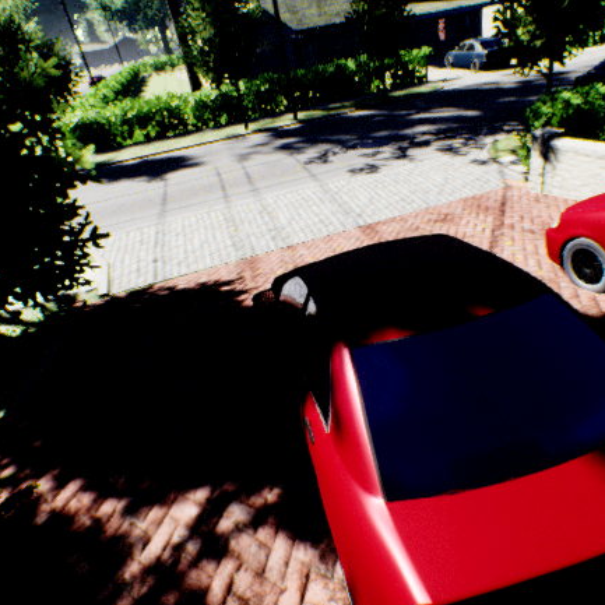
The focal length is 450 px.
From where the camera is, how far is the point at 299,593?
2920 mm

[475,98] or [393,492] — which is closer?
[393,492]

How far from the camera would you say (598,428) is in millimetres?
1983

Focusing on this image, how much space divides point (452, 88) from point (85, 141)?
1843 centimetres

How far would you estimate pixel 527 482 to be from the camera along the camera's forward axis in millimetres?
1858

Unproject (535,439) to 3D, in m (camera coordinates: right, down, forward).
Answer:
(1.05, 0.61, 1.97)

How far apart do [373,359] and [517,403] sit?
73cm

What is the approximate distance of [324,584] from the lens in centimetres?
292

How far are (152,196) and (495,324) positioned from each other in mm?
13972

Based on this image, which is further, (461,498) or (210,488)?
(210,488)

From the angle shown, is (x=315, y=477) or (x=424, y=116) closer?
(x=315, y=477)

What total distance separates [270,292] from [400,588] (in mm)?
3037

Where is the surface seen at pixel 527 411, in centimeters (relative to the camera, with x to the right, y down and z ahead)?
(106, 51, 205)

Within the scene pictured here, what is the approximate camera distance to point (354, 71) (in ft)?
75.2

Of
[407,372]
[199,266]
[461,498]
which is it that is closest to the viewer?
[461,498]

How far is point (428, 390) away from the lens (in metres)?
2.20

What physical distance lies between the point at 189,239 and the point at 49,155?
374cm

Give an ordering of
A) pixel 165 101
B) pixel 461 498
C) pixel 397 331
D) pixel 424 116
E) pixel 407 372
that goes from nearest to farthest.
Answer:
pixel 461 498, pixel 407 372, pixel 397 331, pixel 424 116, pixel 165 101

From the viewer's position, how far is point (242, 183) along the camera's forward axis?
46.3 ft

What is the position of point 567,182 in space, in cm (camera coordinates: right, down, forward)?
(536, -243, 855)

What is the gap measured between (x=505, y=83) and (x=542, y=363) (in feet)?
76.9

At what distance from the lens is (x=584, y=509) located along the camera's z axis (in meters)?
1.71

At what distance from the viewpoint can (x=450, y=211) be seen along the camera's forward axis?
9575mm
